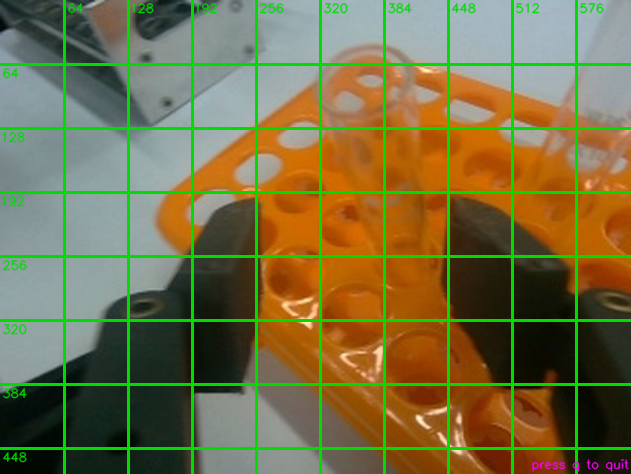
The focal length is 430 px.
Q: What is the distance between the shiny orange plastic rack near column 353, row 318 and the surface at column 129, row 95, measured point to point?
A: 223 mm
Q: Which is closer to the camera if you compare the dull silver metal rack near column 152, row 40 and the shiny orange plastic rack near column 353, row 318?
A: the shiny orange plastic rack
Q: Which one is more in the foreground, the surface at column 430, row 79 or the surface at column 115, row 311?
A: the surface at column 115, row 311
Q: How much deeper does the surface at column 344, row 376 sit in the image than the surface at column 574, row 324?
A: 37 mm
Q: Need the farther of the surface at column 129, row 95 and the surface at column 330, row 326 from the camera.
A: the surface at column 129, row 95
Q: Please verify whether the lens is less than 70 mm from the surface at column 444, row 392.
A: nope
